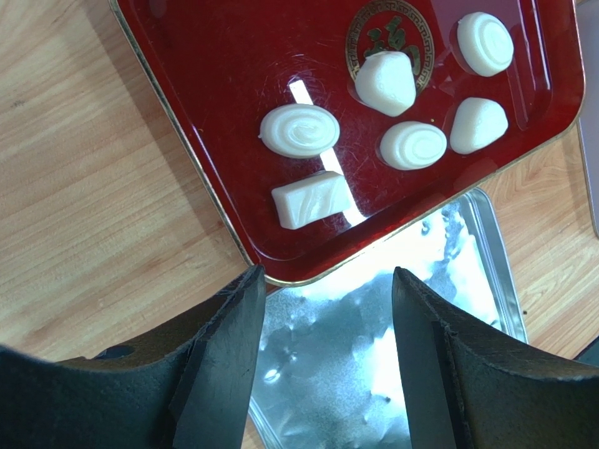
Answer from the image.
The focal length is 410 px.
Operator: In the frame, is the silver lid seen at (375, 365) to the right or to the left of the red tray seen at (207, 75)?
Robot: right
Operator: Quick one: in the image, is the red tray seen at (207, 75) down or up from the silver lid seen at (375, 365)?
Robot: up
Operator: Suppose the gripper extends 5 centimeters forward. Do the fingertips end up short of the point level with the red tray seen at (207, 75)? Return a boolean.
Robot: true
